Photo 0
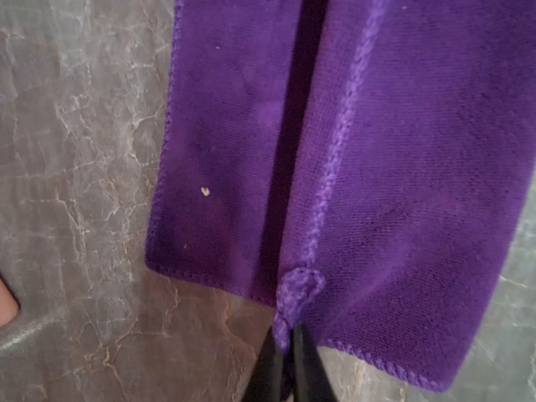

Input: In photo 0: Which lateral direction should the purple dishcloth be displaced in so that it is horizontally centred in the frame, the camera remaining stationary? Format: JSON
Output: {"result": "left"}
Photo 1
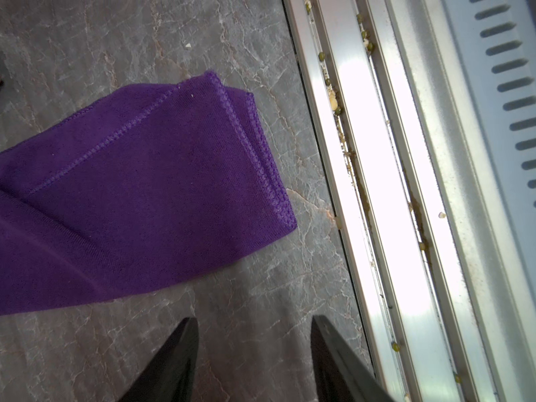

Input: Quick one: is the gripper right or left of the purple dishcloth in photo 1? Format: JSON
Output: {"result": "right"}
